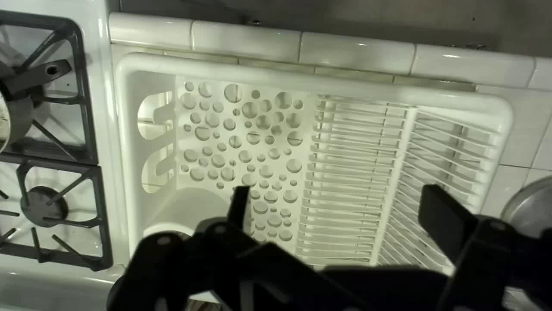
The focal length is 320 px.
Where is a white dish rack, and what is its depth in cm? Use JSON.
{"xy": [336, 145], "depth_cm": 47.7}
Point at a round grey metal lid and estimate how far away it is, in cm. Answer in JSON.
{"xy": [528, 211], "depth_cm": 46.2}
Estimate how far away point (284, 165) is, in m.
0.501
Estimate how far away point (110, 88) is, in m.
0.501
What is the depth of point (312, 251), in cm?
54.0
